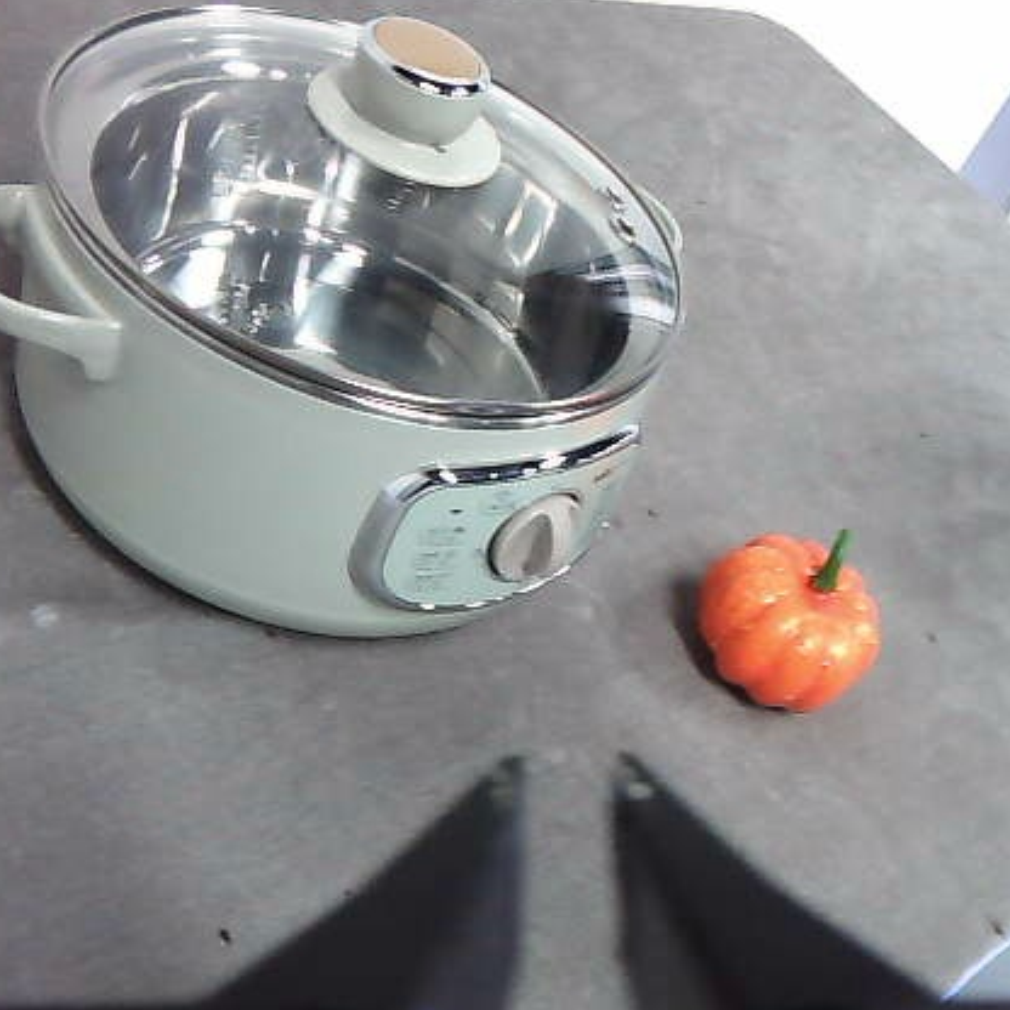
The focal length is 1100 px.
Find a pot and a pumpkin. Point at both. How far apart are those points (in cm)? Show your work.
Pot: pixel (263, 450), depth ≈ 35.3 cm
Pumpkin: pixel (792, 622), depth ≈ 48.2 cm
Offset in the image plane ≈ 20.5 cm
Depth offset = 48.2 − 35.3 = 12.9 cm
Distance = √(offset in the image plane² + depth offset²) = √(20.5² + 12.9²) = 24.2 cm
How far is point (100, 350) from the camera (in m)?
0.348
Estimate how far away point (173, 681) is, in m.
0.407
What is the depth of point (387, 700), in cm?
43.6
